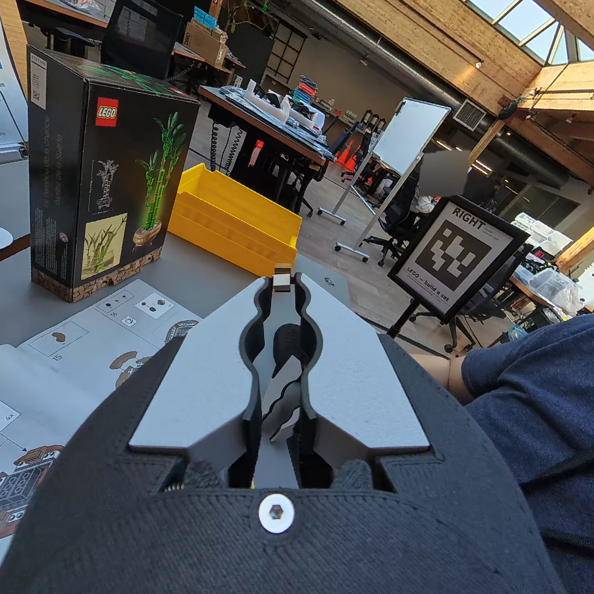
The instruction booklet seen at [44, 365] lies at roughly 30.7 centimetres from the camera.
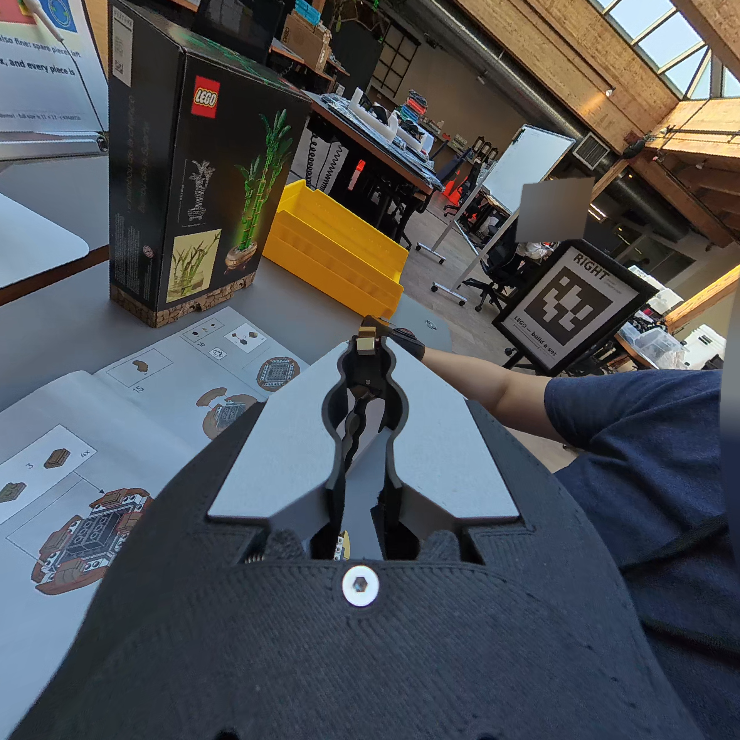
The spot at pixel [677, 511] lies at roughly 28.2 centimetres from the camera.
